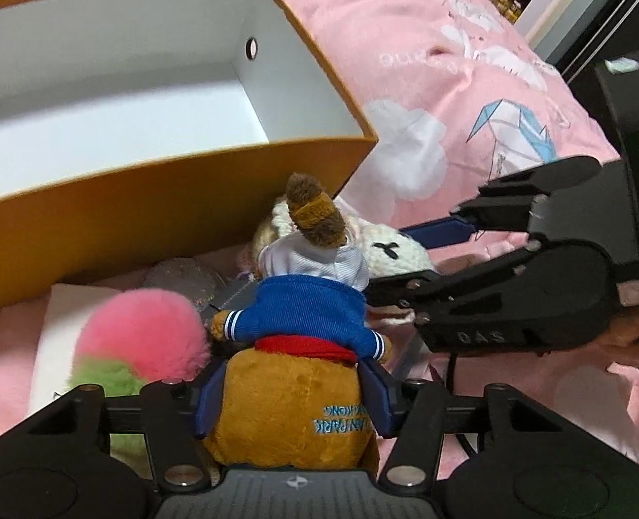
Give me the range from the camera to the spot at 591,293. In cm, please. 10.3 cm
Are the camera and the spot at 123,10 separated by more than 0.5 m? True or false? false
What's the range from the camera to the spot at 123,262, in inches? 8.8 in
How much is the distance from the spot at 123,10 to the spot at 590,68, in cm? 208.8 cm
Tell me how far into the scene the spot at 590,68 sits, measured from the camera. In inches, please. 54.5 in
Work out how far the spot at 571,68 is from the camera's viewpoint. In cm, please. 149.3 cm
